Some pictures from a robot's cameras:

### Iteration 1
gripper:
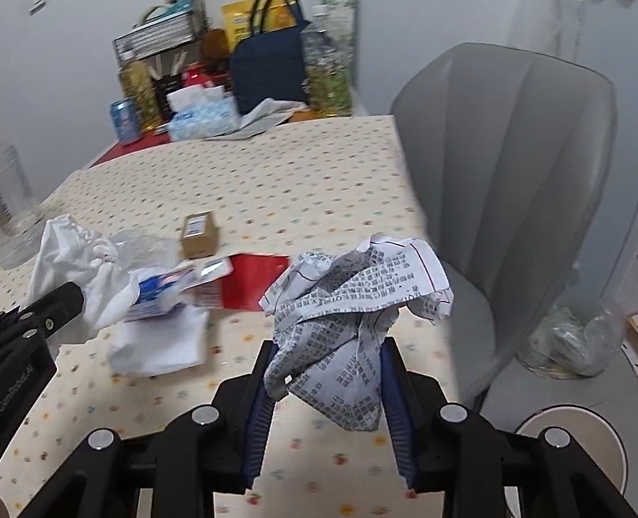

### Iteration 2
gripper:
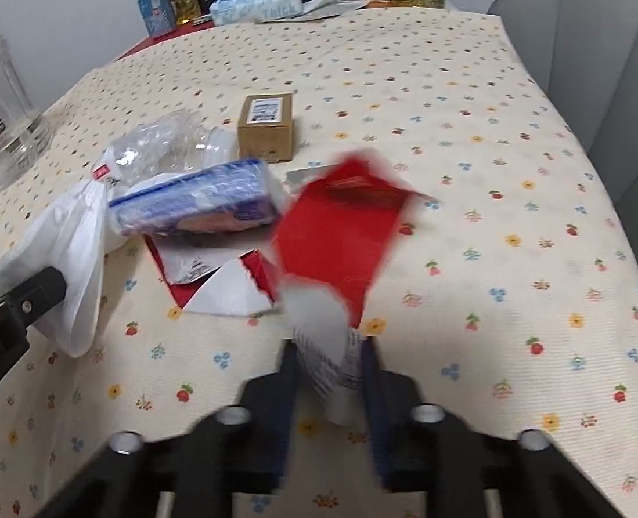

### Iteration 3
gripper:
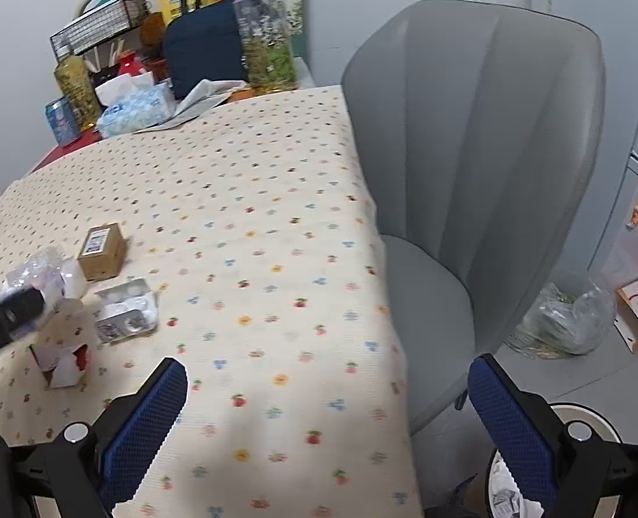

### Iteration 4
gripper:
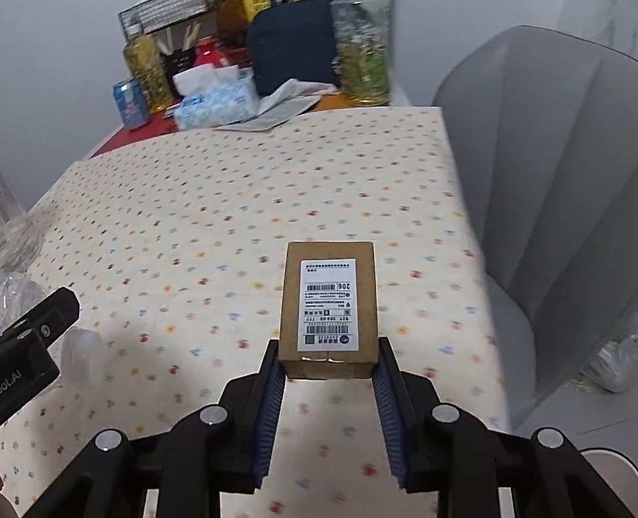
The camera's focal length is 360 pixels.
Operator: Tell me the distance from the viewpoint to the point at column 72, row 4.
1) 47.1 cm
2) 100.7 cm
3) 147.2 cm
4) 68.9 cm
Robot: 4
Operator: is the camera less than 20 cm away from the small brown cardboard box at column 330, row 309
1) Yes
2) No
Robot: 1
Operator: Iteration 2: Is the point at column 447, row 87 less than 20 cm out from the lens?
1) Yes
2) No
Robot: 2
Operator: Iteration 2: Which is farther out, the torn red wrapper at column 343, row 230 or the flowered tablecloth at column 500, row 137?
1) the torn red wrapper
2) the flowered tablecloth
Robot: 2
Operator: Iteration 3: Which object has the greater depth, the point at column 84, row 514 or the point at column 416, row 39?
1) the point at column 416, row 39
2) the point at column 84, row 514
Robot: 1
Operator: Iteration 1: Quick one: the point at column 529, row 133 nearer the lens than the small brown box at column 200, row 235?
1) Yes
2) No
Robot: 2
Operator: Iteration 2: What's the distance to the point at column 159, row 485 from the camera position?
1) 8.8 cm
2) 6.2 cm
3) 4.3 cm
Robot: 2
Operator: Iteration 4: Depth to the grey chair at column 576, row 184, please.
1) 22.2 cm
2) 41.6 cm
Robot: 2
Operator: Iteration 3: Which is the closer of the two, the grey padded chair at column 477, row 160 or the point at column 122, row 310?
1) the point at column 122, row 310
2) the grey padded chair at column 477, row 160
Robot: 1
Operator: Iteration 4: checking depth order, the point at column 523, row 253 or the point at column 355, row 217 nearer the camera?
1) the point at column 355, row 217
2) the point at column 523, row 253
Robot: 1
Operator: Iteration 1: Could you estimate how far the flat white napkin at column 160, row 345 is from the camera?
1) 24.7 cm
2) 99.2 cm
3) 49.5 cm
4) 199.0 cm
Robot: 1
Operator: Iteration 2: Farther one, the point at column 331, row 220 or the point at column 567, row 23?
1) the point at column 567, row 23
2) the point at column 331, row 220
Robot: 1
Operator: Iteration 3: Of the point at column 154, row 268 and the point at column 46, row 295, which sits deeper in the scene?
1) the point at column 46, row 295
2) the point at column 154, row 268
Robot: 2
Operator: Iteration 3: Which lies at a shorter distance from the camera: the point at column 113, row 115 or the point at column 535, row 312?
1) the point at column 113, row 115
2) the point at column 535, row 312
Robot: 1
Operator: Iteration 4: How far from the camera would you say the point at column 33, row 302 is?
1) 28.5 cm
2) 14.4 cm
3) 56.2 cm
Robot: 2
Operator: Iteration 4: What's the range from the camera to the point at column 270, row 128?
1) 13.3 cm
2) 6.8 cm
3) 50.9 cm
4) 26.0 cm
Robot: 3
